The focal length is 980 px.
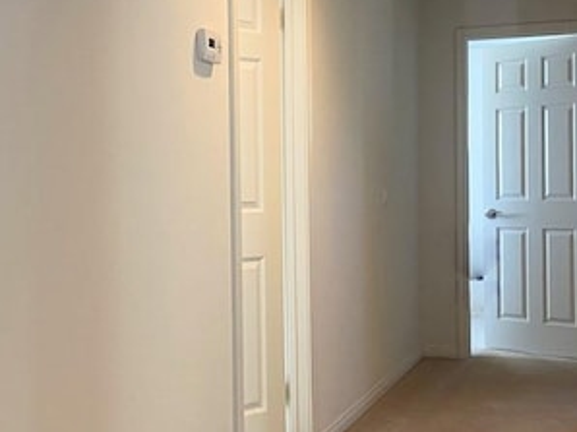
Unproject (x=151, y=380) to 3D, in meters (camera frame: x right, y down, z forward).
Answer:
(-0.34, 0.41, 2.46)

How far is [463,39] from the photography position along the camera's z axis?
19.5ft

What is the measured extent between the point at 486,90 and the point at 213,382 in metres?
4.06

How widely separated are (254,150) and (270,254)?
0.40m

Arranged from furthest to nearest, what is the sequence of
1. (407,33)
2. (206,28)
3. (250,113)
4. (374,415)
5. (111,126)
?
(407,33), (374,415), (250,113), (206,28), (111,126)

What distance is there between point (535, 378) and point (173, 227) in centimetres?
331

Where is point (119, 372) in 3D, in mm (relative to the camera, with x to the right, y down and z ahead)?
(-397, 367, 2285)

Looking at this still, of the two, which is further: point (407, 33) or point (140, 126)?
point (407, 33)

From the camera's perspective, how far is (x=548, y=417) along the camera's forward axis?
174 inches

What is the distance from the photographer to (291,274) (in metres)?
3.73

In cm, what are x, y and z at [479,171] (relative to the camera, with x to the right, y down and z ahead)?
(129, -30, 667)

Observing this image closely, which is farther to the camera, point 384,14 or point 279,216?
point 384,14

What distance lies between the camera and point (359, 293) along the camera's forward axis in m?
4.53

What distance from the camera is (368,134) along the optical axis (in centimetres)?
474

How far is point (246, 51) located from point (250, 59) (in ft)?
0.11

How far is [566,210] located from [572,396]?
4.97 feet

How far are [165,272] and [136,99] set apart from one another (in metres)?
0.46

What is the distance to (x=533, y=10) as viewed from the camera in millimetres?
5816

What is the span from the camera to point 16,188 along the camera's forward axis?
1.88 meters

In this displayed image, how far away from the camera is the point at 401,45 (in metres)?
5.50

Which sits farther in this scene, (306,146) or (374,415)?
(374,415)

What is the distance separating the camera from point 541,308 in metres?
6.14

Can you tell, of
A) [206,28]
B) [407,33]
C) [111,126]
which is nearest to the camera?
[111,126]
